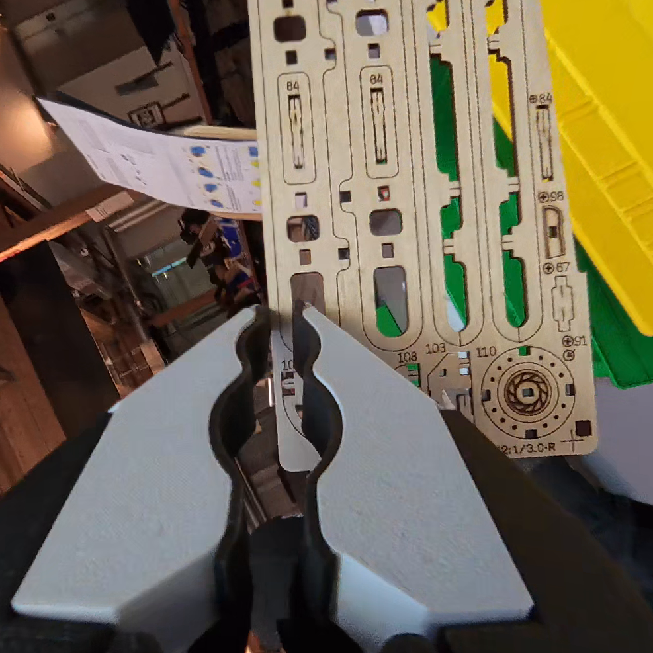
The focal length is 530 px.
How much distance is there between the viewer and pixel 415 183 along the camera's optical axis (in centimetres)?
15.5

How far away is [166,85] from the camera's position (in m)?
5.002

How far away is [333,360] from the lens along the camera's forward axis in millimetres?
110

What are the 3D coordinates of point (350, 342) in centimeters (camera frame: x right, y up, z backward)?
(0.4, -0.4, -11.6)

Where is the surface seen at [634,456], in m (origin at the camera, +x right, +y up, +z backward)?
(0.332, -0.148, -0.605)

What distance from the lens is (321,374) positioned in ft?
0.342

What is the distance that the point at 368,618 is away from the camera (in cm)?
6.7

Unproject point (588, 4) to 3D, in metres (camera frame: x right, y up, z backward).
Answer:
(0.158, 0.195, -0.357)

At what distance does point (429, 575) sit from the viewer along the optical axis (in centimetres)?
6.7

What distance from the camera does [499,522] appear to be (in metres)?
0.075

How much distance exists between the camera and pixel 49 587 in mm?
62

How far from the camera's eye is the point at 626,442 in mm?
609
